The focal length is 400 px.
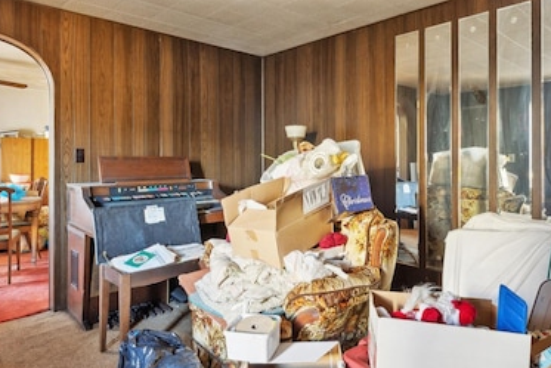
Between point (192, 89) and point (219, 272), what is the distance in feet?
7.72

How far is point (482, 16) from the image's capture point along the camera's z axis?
2.78m

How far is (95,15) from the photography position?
127 inches

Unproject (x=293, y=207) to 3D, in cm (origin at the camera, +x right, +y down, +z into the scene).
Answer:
(10, 13, 226)

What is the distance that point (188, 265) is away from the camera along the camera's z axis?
269cm

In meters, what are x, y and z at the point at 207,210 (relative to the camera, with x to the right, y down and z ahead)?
(-0.56, 0.21, 3.34)

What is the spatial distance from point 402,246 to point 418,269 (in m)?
0.23

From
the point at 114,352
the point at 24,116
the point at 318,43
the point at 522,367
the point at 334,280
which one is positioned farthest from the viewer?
the point at 24,116

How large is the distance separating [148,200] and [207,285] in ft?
3.94

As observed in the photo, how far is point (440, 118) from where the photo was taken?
10.0ft

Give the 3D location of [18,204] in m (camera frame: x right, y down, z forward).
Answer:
(-2.74, 0.21, 4.32)

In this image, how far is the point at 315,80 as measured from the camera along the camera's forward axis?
3.93 meters

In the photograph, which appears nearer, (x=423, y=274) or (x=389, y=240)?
(x=389, y=240)

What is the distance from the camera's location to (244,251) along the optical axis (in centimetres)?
227

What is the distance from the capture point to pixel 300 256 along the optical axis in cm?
203

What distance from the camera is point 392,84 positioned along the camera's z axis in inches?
131

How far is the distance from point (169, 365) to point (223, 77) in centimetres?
299

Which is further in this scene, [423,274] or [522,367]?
[423,274]

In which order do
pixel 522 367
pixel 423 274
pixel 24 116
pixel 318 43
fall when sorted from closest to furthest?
pixel 522 367 → pixel 423 274 → pixel 318 43 → pixel 24 116

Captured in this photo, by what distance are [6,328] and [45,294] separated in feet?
2.36

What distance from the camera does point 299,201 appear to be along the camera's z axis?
2.29 meters

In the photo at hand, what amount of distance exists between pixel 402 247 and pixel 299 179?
4.49ft

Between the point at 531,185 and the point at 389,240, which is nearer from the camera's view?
the point at 389,240
